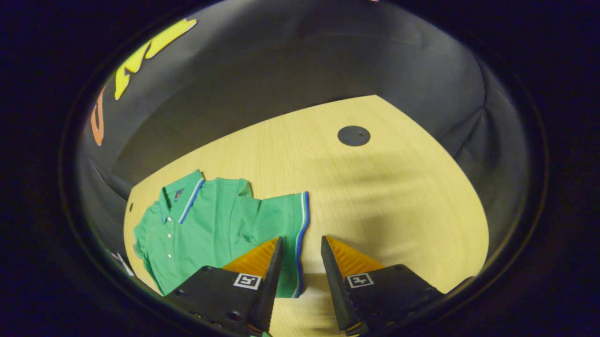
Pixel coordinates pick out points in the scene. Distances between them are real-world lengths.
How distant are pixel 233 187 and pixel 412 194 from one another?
25.9cm

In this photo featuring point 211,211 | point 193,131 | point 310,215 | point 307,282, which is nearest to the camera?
point 307,282

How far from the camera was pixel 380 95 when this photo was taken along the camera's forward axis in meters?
0.30

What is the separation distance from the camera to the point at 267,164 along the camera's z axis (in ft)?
0.79

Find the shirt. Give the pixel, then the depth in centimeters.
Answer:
(206,229), 18.0 centimeters

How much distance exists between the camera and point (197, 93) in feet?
0.70

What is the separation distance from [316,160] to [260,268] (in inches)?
7.00

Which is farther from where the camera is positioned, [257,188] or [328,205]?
[257,188]

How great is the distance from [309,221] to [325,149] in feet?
0.42

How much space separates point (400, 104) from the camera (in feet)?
1.00

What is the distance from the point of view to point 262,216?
7.15 inches

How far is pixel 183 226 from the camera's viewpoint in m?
0.19

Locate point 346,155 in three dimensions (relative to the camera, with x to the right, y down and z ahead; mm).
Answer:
(67, -29, 215)

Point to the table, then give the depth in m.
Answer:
(384, 187), 0.167 m

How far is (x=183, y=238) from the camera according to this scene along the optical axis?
17.4 cm

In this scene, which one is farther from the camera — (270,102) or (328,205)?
(270,102)

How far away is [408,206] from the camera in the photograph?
0.14m

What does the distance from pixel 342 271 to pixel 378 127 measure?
262mm

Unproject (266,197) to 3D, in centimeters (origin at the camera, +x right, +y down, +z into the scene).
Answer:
(-4.7, 4.0, 20.0)
